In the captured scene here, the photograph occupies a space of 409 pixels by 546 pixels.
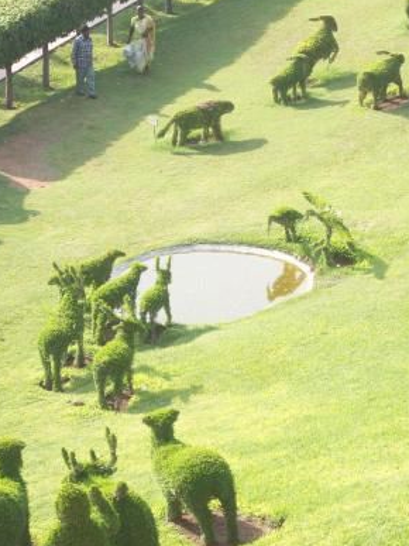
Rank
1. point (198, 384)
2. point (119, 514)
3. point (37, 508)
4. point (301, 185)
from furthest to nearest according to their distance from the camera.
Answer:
point (301, 185), point (198, 384), point (37, 508), point (119, 514)

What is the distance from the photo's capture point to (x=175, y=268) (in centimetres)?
2870

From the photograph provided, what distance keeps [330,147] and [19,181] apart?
20.9 feet

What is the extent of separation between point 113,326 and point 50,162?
10.4m

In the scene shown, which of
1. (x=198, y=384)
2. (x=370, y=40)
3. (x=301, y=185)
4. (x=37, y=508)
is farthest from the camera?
(x=370, y=40)

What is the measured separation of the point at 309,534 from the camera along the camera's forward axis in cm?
1751

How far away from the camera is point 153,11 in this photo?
4431cm

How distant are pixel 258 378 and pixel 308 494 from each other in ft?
16.0

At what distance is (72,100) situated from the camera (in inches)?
1519

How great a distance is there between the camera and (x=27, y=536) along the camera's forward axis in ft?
59.3

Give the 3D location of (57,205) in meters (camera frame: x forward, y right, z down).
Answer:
(32.58, -2.86, -1.31)

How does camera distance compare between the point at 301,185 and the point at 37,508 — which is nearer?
the point at 37,508

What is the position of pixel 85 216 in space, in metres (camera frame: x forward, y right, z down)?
(31.79, -2.26, -1.07)

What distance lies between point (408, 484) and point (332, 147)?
16723mm

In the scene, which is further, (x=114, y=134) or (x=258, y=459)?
(x=114, y=134)

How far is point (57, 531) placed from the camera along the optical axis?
15.0 m

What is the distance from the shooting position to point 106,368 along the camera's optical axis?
22.6m

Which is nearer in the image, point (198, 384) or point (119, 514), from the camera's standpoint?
point (119, 514)

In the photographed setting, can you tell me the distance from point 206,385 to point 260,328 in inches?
85.9

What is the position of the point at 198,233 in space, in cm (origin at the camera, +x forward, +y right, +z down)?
(2985, -11, -70)

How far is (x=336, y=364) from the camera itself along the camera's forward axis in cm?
2313

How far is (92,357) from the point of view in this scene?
25198 millimetres

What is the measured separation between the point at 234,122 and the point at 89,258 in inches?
337
